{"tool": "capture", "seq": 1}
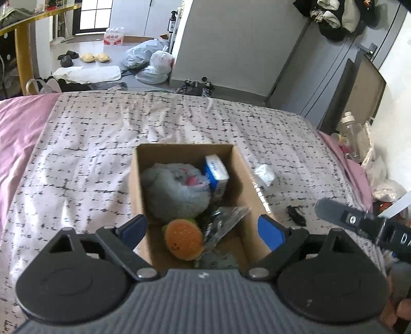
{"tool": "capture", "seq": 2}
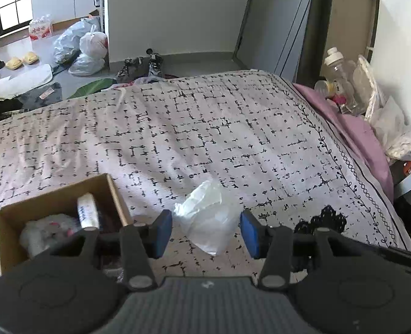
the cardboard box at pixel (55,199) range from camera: 210 millimetres
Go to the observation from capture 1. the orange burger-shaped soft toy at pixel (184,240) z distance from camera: 234 millimetres
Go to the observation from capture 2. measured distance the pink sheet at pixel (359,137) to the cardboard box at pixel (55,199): 647 millimetres
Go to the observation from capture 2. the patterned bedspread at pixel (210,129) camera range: 439 millimetres
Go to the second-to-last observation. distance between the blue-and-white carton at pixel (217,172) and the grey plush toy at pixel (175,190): 68 millimetres
